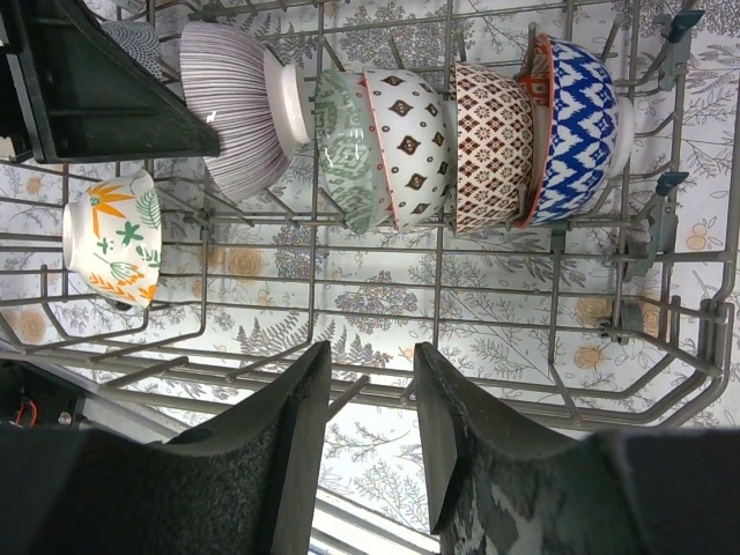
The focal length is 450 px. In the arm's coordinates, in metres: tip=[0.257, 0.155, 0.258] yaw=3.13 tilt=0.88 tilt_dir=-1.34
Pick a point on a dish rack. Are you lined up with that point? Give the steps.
Dish rack: pixel (433, 286)
Where the gripper would land if it went straight down: (455, 296)
Offset right in the image ≈ -0.019 m
Offset up in the image ≈ 0.009 m
Image right, in the arm's axes = (cos(yaw), sin(yaw)) = (cos(3.13), sin(3.13)) = (-1.000, 0.012)
Image up, in the arm's axes = (-sin(yaw), cos(yaw)) = (-0.012, -1.000)
Move = offset right * image right + offset up * image up = -0.019 * (-1.000, 0.012) + 0.009 * (-0.012, -1.000) = (0.019, -0.009) m
Goal = tip + move = (0.257, 0.155) + (0.019, -0.009) = (0.276, 0.146) m
Distance to move = sqrt(0.019^2 + (-0.009)^2) = 0.021 m
Lined up (within 0.02 m)? 0.021 >= 0.02, so no
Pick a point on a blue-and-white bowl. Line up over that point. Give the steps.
Blue-and-white bowl: pixel (569, 83)
Where the gripper would land if it went straight down: (455, 296)
Offset right in the image ≈ 0.074 m
Offset up in the image ≈ 0.120 m
Image right, in the arm's axes = (cos(yaw), sin(yaw)) = (cos(3.13), sin(3.13)) = (-1.000, 0.012)
Image up, in the arm's axes = (-sin(yaw), cos(yaw)) = (-0.012, -1.000)
Move = offset right * image right + offset up * image up = 0.074 * (-1.000, 0.012) + 0.120 * (-0.012, -1.000) = (-0.075, -0.119) m
Goal = tip + move = (0.257, 0.155) + (-0.075, -0.119) = (0.182, 0.036) m
Distance to move = sqrt((-0.075)^2 + (-0.119)^2) = 0.141 m
Lined up to begin with (within 0.02 m)? 0.141 >= 0.02, so no
